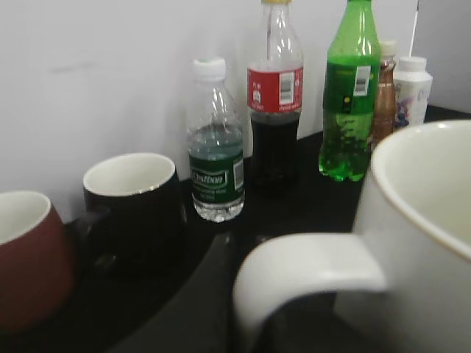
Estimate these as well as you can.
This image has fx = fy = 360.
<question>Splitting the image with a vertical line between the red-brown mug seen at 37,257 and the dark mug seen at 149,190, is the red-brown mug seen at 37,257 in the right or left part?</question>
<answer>Left</answer>
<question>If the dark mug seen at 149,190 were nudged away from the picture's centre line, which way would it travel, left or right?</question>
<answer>Left</answer>
